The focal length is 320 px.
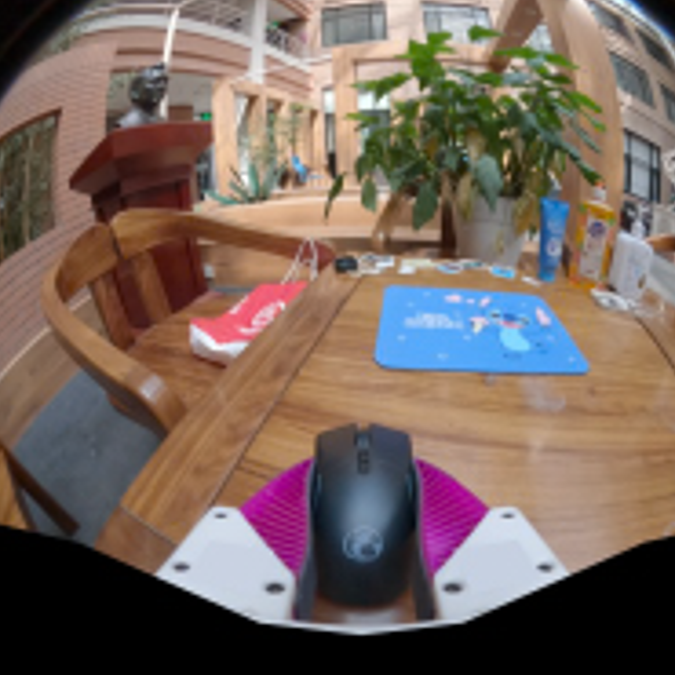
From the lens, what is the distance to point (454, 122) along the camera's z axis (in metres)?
0.742

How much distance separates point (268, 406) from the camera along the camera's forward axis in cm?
28.7

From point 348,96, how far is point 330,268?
4.660 metres

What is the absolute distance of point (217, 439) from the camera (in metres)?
0.253

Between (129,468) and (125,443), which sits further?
(125,443)

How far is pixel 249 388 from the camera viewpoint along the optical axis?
0.309 meters

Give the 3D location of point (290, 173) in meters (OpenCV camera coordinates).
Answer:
(-0.972, -3.198, 5.609)

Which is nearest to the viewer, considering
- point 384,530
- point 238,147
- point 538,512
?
point 384,530

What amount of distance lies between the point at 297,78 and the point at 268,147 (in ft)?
7.642

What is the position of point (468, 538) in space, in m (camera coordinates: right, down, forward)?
(0.041, 0.065, 0.081)

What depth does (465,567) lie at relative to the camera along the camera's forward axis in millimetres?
67

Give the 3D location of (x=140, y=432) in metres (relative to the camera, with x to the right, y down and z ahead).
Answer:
(-0.767, 0.355, 1.015)

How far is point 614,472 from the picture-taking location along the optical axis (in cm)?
16.8

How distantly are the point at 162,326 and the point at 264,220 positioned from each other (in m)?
1.612

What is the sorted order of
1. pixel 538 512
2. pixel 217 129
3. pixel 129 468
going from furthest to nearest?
pixel 217 129
pixel 129 468
pixel 538 512

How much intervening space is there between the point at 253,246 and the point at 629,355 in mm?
908

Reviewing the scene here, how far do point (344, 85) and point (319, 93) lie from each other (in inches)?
119.24

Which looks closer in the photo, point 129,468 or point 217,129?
point 129,468

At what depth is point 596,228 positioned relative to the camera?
1.340 ft

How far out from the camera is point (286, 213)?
2153 millimetres

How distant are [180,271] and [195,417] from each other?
60.47 inches

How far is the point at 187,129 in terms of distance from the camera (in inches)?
46.20
